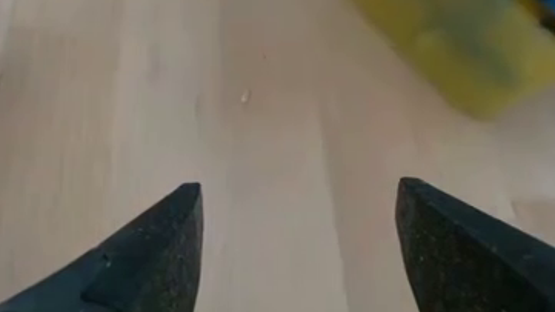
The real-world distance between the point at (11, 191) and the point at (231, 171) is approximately 87 millimetres.
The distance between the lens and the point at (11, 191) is 184 millimetres.
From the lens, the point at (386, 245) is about 222 millimetres away.
